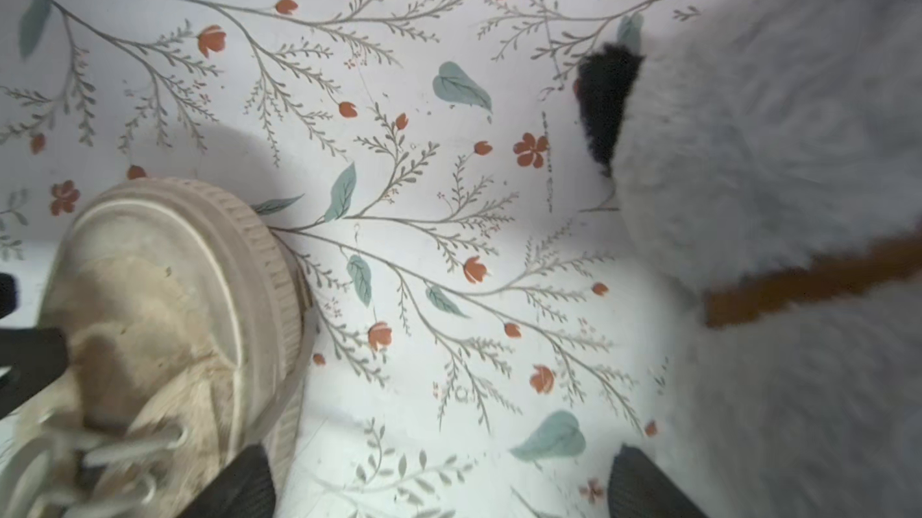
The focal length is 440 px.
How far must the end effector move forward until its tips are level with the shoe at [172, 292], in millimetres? 73 mm.
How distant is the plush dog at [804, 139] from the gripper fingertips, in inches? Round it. 5 in.
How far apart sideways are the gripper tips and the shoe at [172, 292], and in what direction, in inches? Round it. Left 4 in.
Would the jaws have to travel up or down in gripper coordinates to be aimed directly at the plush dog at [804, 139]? Up.
